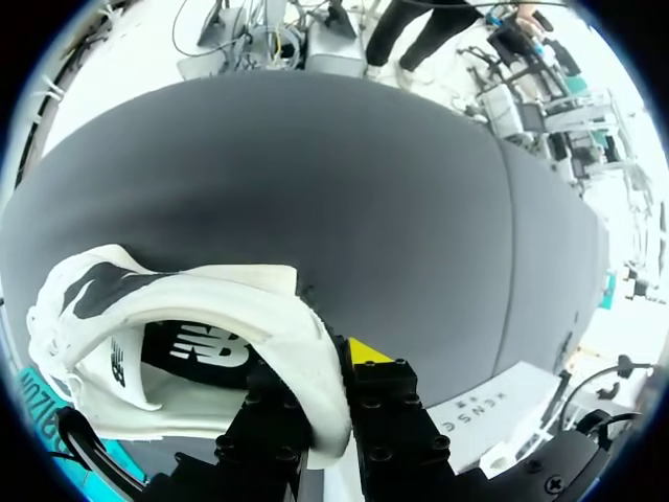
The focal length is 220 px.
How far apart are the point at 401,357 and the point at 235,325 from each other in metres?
0.171

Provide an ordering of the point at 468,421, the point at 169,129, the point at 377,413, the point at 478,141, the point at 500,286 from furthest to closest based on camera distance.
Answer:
1. the point at 500,286
2. the point at 478,141
3. the point at 468,421
4. the point at 169,129
5. the point at 377,413

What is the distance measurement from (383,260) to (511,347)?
0.965 feet

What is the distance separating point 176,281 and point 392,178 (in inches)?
6.82

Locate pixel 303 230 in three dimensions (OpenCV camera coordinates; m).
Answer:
(-0.024, -0.020, 0.162)

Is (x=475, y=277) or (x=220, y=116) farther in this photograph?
(x=475, y=277)

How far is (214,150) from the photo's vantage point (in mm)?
140

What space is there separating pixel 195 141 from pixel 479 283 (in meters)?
0.313

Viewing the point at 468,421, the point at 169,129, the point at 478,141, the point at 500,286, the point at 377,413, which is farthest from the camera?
the point at 500,286

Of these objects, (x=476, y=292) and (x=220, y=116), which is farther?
(x=476, y=292)

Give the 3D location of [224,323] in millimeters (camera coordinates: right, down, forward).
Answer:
(-42, 25, 74)

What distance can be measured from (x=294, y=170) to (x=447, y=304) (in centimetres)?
19.0

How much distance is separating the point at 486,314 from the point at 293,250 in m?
0.239

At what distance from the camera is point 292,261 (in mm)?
161

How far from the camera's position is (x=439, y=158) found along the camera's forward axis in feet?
0.619

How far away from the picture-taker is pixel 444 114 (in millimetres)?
190

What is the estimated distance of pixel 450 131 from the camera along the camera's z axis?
19.1 centimetres

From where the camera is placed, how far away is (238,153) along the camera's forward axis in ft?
0.476

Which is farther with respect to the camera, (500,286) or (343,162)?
(500,286)

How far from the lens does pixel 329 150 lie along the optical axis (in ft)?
0.532

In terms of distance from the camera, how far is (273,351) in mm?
73

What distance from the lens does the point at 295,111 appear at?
15.3 centimetres

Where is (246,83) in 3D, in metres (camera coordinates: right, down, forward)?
(-0.080, -0.155, 0.139)
